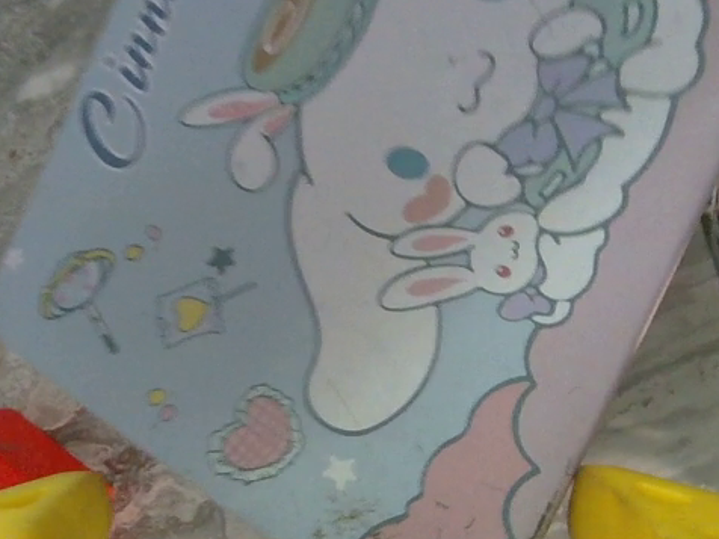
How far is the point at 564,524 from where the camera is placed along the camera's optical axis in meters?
0.157

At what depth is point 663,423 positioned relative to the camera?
15.5cm

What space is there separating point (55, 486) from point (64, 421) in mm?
149

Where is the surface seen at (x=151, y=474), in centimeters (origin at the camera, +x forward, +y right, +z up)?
(19.7, -7.1, -7.0)

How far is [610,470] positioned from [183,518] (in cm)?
15.0

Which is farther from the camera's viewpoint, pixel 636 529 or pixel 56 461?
pixel 56 461

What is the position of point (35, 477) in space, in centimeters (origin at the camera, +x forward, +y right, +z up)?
(18.2, -10.5, -6.7)

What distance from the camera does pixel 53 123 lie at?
23.6 cm

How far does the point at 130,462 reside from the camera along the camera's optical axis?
0.656 feet

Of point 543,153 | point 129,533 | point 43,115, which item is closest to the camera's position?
point 543,153

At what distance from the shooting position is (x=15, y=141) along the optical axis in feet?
0.798

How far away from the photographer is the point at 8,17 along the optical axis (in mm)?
260

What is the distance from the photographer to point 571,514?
9.5 cm

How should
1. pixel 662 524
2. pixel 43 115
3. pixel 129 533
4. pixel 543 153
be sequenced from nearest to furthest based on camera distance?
pixel 662 524 → pixel 543 153 → pixel 129 533 → pixel 43 115

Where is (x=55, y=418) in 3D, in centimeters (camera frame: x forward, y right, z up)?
(21.3, -11.4, -5.6)

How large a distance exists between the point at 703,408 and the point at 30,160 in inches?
9.91

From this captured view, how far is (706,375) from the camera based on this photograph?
154mm

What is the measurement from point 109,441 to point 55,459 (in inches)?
0.75

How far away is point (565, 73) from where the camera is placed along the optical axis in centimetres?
9.7

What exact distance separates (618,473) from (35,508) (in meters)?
0.081

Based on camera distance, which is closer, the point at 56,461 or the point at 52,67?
the point at 56,461

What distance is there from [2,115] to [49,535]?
236 millimetres

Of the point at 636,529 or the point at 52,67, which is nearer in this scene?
the point at 636,529
